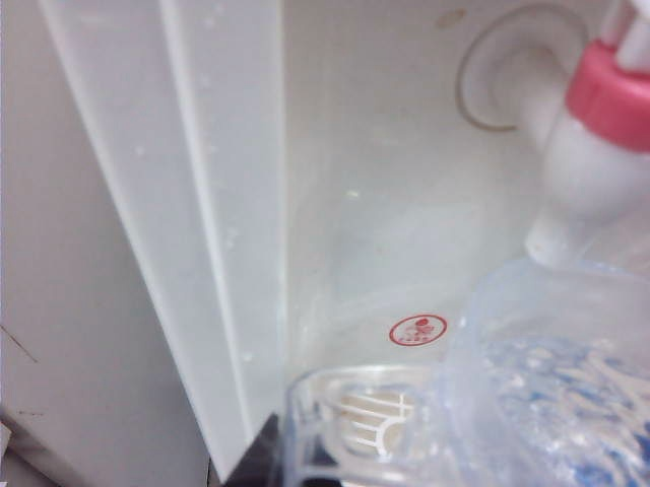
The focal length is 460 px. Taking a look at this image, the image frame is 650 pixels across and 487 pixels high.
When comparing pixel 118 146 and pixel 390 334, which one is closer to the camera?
pixel 118 146

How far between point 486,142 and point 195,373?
111 millimetres

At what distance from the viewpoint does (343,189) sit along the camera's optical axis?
0.142 meters

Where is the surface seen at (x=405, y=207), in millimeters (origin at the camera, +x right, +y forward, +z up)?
(24, 151, 12)

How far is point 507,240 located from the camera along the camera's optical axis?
0.169 meters

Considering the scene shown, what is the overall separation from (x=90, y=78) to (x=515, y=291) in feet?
0.550

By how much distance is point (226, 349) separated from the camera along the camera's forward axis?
132mm

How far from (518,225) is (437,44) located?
0.253 feet

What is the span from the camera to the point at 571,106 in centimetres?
8.2

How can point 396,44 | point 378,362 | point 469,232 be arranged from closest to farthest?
point 396,44 → point 469,232 → point 378,362

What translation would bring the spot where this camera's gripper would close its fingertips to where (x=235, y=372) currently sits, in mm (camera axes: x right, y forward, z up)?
(-21, 48, -2)

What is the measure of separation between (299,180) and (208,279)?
0.044 metres

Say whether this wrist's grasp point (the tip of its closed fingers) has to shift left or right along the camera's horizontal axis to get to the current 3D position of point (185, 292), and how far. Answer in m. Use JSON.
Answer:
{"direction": "left", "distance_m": 0.026}

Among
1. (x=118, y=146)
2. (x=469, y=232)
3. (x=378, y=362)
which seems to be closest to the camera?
(x=118, y=146)

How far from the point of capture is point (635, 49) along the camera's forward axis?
0.220 ft

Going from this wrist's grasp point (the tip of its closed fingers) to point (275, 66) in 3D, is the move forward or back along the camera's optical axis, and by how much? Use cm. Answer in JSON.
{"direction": "back", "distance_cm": 2.2}

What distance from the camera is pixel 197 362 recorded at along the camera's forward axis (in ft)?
0.445

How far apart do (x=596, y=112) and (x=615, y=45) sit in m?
0.011

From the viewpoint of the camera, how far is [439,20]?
0.110m

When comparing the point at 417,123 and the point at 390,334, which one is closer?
the point at 417,123

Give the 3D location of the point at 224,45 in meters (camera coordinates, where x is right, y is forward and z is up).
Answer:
(-0.016, 0.069, 0.030)

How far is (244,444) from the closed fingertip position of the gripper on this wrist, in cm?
10.2

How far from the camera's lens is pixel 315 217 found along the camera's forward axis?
149 millimetres

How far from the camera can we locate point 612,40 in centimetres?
7.4

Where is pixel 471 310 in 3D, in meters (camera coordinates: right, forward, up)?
(0.059, 0.196, -0.028)

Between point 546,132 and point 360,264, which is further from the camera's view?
point 360,264
